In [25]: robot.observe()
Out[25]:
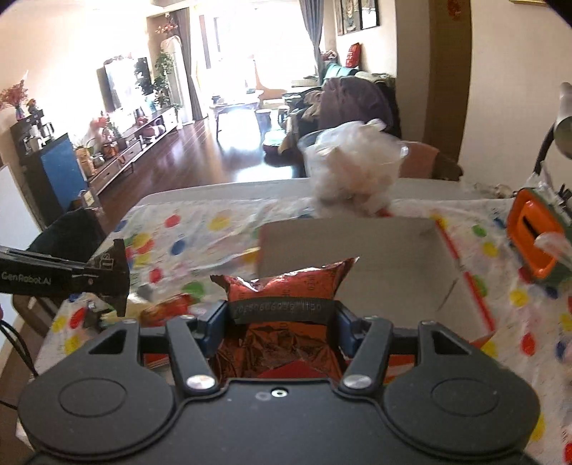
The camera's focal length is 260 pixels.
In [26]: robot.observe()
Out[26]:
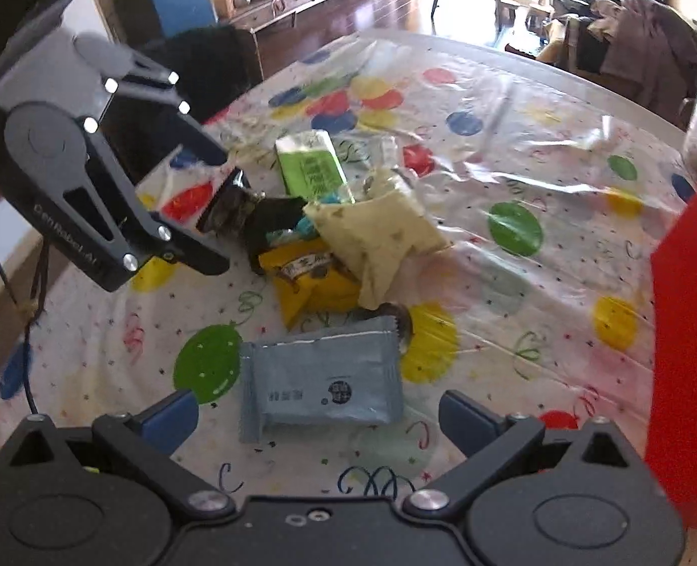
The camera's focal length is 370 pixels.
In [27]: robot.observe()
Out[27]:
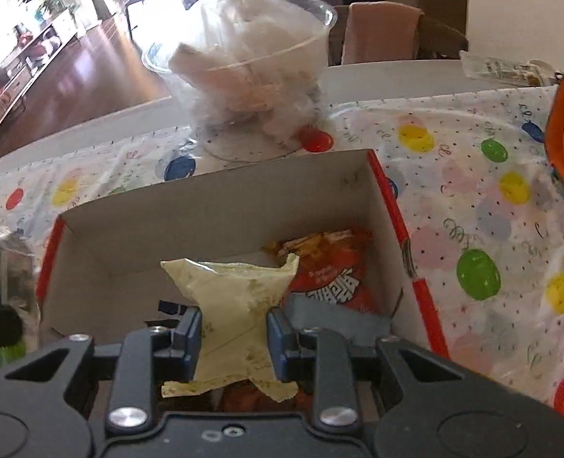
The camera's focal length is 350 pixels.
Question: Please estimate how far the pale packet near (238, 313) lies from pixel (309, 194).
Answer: About 0.18 metres

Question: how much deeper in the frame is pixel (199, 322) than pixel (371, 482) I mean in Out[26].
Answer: About 0.06 metres

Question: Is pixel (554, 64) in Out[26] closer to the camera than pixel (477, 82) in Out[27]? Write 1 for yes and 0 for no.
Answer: 0

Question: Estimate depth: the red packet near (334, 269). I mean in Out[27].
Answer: About 0.29 metres

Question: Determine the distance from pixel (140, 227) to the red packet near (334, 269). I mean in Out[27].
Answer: About 0.18 metres

